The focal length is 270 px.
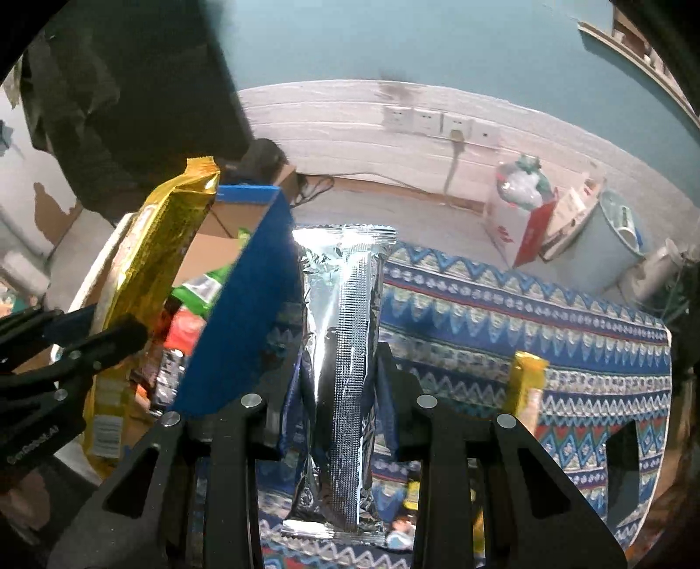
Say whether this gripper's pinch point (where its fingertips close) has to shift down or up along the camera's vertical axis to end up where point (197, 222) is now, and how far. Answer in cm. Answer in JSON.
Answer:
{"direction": "up", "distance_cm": 7.3}

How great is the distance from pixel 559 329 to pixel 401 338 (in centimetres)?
20.7

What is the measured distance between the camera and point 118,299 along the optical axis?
108mm

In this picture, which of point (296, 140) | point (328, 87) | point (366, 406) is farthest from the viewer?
point (296, 140)

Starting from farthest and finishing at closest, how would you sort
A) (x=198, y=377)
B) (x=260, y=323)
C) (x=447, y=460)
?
(x=260, y=323) → (x=198, y=377) → (x=447, y=460)

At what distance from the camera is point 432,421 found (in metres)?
0.07

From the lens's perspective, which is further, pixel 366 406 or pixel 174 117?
pixel 174 117

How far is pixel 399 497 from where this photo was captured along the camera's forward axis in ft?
0.65

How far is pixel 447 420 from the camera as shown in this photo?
0.222 feet

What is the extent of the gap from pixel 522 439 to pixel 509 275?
0.912ft

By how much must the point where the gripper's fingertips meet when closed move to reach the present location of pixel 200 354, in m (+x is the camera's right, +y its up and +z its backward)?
(-0.110, -0.020, -0.060)

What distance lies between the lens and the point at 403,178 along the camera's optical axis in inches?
33.64

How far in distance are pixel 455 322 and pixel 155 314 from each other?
28.7cm

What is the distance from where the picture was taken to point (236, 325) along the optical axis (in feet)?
0.77

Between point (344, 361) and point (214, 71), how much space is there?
3.064 ft

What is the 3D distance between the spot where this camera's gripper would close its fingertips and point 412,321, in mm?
178

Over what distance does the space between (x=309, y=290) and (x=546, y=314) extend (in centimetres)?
30.3

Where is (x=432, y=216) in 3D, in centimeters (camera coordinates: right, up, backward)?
(31.2, 22.0, -84.0)

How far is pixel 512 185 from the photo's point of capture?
0.55 m

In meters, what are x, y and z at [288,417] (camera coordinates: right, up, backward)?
(-0.016, -0.043, -0.078)

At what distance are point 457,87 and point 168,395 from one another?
0.84 metres

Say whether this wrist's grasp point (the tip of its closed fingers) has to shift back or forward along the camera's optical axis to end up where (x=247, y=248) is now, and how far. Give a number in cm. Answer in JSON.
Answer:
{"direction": "forward", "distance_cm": 9.7}

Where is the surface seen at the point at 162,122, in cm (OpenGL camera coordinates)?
(-48.1, 43.7, -52.1)

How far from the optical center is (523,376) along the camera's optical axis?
8.68 inches

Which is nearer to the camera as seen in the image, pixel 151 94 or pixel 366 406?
pixel 366 406

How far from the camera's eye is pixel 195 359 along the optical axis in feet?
0.60
